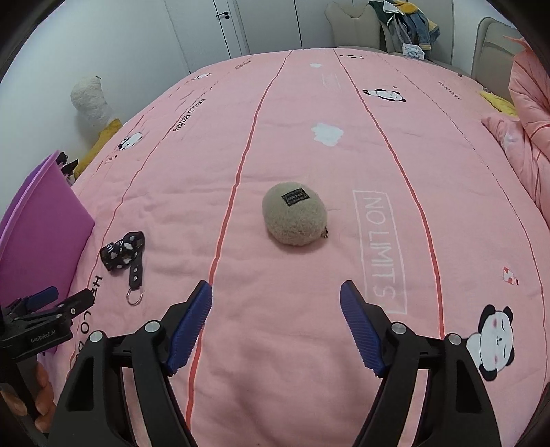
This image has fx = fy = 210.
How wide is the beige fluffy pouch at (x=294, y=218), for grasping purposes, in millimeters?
Close to 66 mm.

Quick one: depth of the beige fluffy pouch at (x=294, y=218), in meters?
Roughly 0.209 m.

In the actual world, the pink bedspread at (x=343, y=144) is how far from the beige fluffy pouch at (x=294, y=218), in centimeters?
roughly 19.2 cm

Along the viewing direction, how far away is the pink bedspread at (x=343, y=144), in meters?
0.313 m from the camera.

